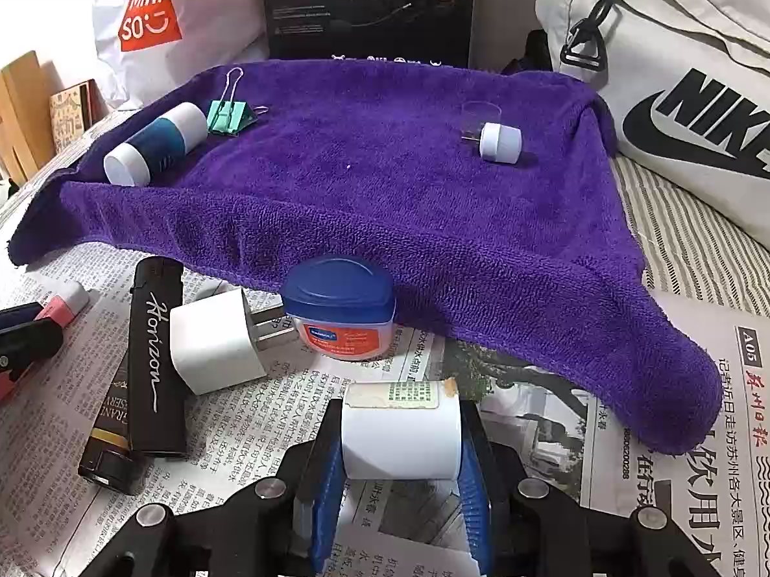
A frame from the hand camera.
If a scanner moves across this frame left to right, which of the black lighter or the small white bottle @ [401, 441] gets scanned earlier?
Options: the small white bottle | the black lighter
the black lighter
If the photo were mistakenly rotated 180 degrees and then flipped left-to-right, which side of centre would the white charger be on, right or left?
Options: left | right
left
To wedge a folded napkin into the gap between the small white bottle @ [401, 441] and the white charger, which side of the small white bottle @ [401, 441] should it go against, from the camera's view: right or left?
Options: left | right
left
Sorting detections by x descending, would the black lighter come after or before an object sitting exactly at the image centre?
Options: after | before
after
